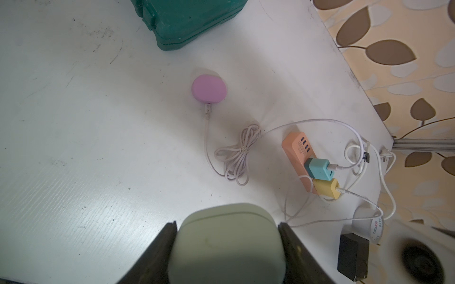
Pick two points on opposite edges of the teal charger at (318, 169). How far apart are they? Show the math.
Physical span ~ 4.4 cm
Edges: (318, 179), (320, 158)
Span in pixels = sqrt((320 - 318)**2 + (179 - 158)**2) = 21 px
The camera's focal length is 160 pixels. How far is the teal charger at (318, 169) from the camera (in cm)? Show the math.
Depth = focal length * physical span / span in pixels = 160 * 4.4 / 21 = 33.5 cm
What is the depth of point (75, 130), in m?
0.21
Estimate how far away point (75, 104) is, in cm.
20.8
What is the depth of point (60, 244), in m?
0.20
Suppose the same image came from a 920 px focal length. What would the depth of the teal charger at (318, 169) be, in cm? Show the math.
Depth = focal length * physical span / span in pixels = 920 * 4.4 / 21 = 192.8 cm
